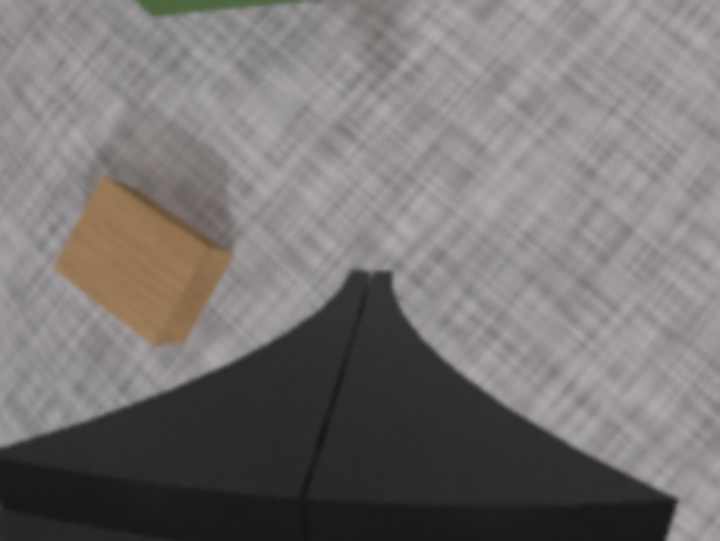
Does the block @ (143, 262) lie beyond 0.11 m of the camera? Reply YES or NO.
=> YES
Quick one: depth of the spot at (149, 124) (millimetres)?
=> approximately 195 mm
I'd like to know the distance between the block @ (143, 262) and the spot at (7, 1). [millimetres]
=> approximately 116 mm
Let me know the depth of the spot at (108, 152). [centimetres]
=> approximately 19.7 cm
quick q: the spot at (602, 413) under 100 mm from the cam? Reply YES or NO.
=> NO
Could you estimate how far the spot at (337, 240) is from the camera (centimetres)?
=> approximately 18.2 cm
